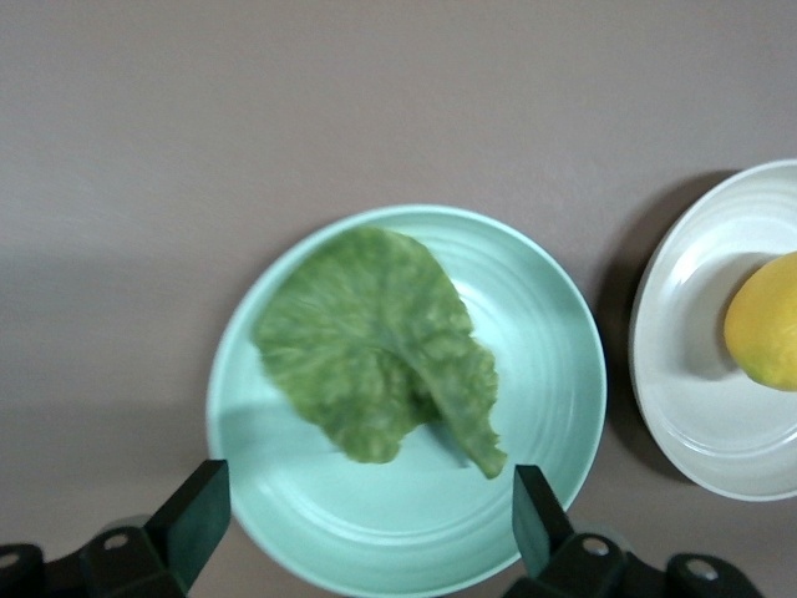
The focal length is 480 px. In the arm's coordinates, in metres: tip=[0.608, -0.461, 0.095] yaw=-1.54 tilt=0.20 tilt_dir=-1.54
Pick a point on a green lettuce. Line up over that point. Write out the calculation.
Green lettuce: at (364, 339)
Spot straight below the gripper: (350, 413)
Offset right in the picture ≈ 0.008 m
Offset up in the picture ≈ 0.038 m
Picture right, in the arm's axes = (cos(yaw), sin(yaw)) = (cos(-1.54), sin(-1.54)) = (0.031, -1.000)
Picture up, in the arm's axes = (-sin(yaw), cos(yaw)) = (1.000, 0.031)
Move = offset right · picture right + offset up · picture up = 0.008 · (0.031, -1.000) + 0.038 · (1.000, 0.031) = (0.038, -0.007) m
Goal = tip + move = (0.608, -0.461) + (0.038, -0.007) = (0.646, -0.468) m
Length of the move = √(0.038² + (-0.007)²) = 0.039 m
Lined up to begin with (within 0.02 m)? 0.039 ≥ 0.02, so no
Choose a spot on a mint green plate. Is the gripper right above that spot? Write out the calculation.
Mint green plate: at (411, 526)
Spot straight below the gripper: (350, 413)
Offset right in the picture ≈ 0.032 m
Offset up in the picture ≈ -0.065 m
Picture right, in the arm's axes = (cos(yaw), sin(yaw)) = (cos(-1.54), sin(-1.54)) = (0.031, -1.000)
Picture up, in the arm's axes = (-sin(yaw), cos(yaw)) = (1.000, 0.031)
Move = offset right · picture right + offset up · picture up = 0.032 · (0.031, -1.000) + (-0.065) · (1.000, 0.031) = (-0.064, -0.034) m
Goal = tip + move = (0.608, -0.461) + (-0.064, -0.034) = (0.544, -0.495) m
Length of the move = √((-0.064)² + (-0.034)²) = 0.072 m
Lined up (within 0.02 m)? 0.072 ≥ 0.02, so no
